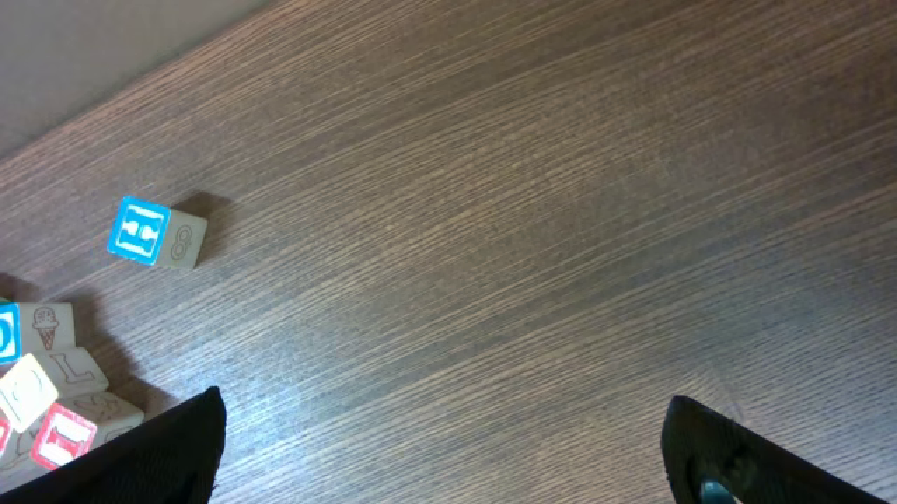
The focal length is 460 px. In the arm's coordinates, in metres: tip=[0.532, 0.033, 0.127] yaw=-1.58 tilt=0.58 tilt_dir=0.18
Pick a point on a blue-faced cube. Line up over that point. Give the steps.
Blue-faced cube: pixel (157, 235)
Spot straight below the gripper: (478, 358)
Gap right in the picture ≈ -0.160 m
Gap up in the picture ≈ 0.060 m
Picture right, in the arm's axes = (cos(yaw), sin(yaw)) = (cos(-1.58), sin(-1.58)) = (-0.009, -1.000)
Picture up, in the arm's axes = (-sin(yaw), cos(yaw)) = (1.000, -0.009)
Move = gap right × picture right + gap up × picture up = -0.160 × (-0.009, -1.000) + 0.060 × (1.000, -0.009) = (0.061, 0.159) m
Goal = tip + move = (0.532, 0.033) + (0.061, 0.159) = (0.593, 0.192) m
Length of the move = √(0.061² + 0.159²) = 0.170 m
Lined up to begin with (within 0.02 m)? 0.170 ≥ 0.02, so no
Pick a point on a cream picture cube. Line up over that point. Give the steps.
Cream picture cube: pixel (88, 419)
Spot straight below the gripper: (478, 358)
Gap right in the picture ≈ -0.192 m
Gap up in the picture ≈ -0.032 m
Picture right, in the arm's axes = (cos(yaw), sin(yaw)) = (cos(-1.58), sin(-1.58)) = (-0.009, -1.000)
Picture up, in the arm's axes = (-sin(yaw), cos(yaw)) = (1.000, -0.009)
Move = gap right × picture right + gap up × picture up = -0.192 × (-0.009, -1.000) + (-0.032) × (1.000, -0.009) = (-0.030, 0.192) m
Goal = tip + move = (0.532, 0.033) + (-0.030, 0.192) = (0.502, 0.225) m
Length of the move = √((-0.030)² + 0.192²) = 0.194 m
Lined up to begin with (within 0.02 m)? 0.194 ≥ 0.02, so no
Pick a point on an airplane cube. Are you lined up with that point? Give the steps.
Airplane cube: pixel (53, 375)
Spot straight below the gripper: (478, 358)
Gap right in the picture ≈ -0.216 m
Gap up in the picture ≈ -0.012 m
Picture right, in the arm's axes = (cos(yaw), sin(yaw)) = (cos(-1.58), sin(-1.58)) = (-0.009, -1.000)
Picture up, in the arm's axes = (-sin(yaw), cos(yaw)) = (1.000, -0.009)
Move = gap right × picture right + gap up × picture up = -0.216 × (-0.009, -1.000) + (-0.012) × (1.000, -0.009) = (-0.010, 0.216) m
Goal = tip + move = (0.532, 0.033) + (-0.010, 0.216) = (0.522, 0.249) m
Length of the move = √((-0.010)² + 0.216²) = 0.216 m
Lined up (within 0.02 m)? 0.216 ≥ 0.02, so no
